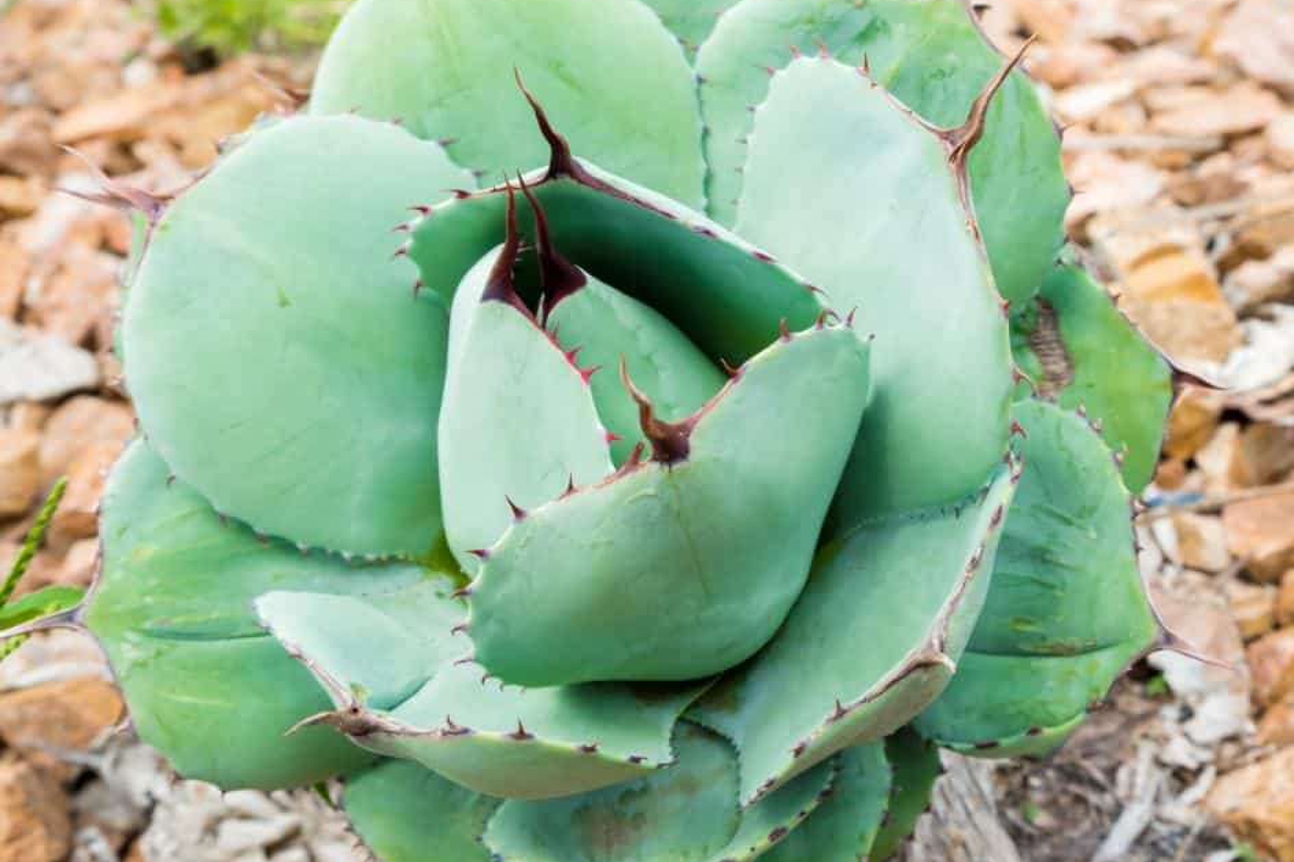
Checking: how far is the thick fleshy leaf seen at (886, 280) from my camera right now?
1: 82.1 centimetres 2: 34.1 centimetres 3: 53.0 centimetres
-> 3
